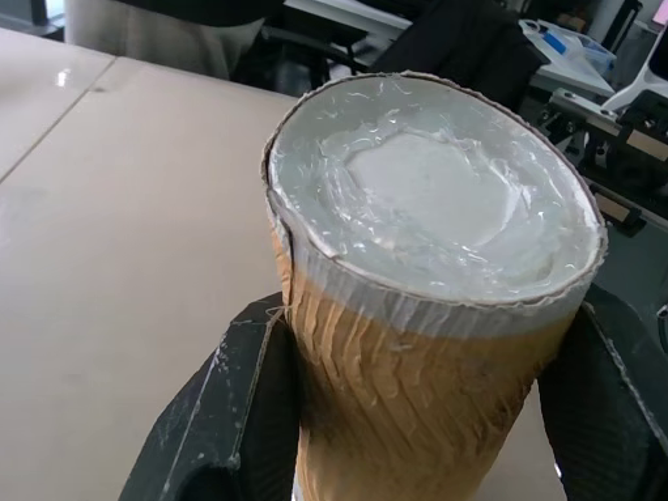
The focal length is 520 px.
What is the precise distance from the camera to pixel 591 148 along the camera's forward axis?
236 mm

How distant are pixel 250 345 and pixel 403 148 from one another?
4.2cm

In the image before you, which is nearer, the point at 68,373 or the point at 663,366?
the point at 663,366

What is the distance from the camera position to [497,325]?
0.06m

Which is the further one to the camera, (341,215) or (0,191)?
(0,191)

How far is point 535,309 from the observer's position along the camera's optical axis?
0.208 ft

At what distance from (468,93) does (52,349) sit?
0.27 meters

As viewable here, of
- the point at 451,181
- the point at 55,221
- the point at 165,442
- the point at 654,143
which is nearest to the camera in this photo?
the point at 165,442

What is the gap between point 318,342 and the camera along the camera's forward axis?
2.80 inches

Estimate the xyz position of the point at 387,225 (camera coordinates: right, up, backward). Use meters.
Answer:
(0.007, 0.003, -0.072)

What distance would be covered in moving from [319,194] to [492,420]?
0.139ft

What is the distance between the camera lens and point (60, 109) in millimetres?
484

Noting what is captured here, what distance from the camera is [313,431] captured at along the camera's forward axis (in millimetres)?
83

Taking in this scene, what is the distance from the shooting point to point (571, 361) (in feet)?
0.25

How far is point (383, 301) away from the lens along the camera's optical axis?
0.06 metres

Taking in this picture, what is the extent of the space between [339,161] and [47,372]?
25.3 centimetres

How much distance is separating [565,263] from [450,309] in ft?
0.07

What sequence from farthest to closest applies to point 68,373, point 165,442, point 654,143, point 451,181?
point 68,373 > point 654,143 > point 451,181 > point 165,442

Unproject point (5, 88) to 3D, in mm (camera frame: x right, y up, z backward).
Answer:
(-298, 148, -490)

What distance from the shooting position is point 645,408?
0.06 metres

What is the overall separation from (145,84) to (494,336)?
60.8 cm

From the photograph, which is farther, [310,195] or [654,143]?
[654,143]

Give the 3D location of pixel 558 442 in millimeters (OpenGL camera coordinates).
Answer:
(35, -30, -77)
